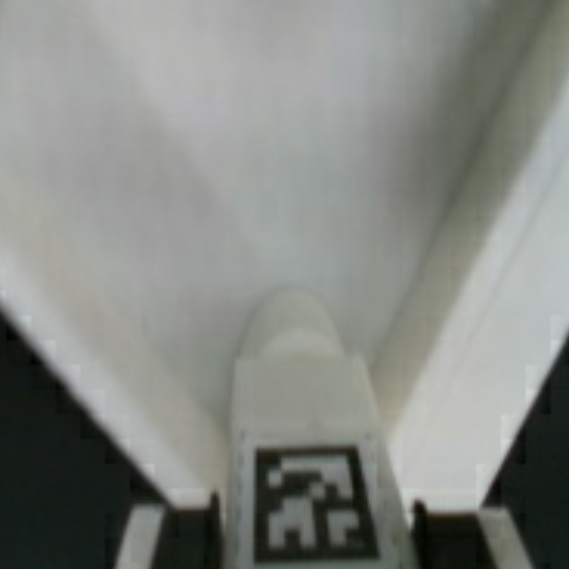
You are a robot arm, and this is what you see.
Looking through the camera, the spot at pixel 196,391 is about 15 cm away.
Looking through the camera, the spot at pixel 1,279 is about 11 cm away.
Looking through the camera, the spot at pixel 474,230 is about 13 cm away.
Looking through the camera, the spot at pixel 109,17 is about 13 cm away.
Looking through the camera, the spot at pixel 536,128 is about 12 cm away.
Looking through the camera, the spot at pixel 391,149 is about 14 cm away.
